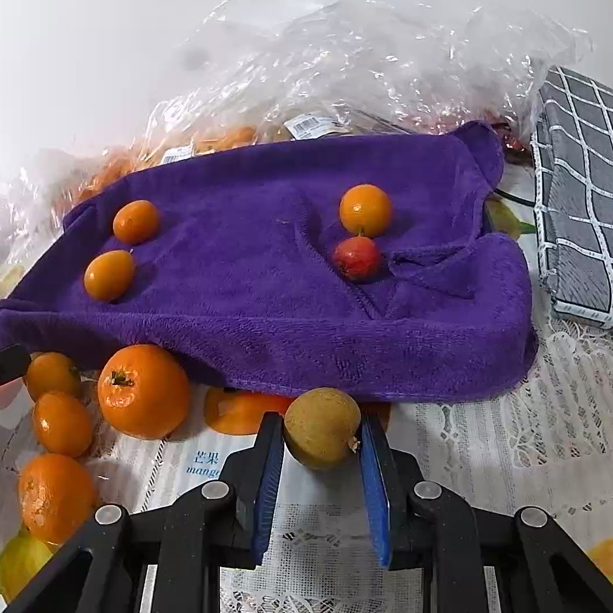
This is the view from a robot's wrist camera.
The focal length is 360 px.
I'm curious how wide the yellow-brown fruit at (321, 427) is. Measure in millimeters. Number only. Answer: 25
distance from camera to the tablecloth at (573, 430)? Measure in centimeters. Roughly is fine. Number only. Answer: 11
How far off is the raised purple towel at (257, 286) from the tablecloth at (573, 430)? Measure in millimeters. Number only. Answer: 174
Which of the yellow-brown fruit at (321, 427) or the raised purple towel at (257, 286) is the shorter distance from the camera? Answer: yellow-brown fruit
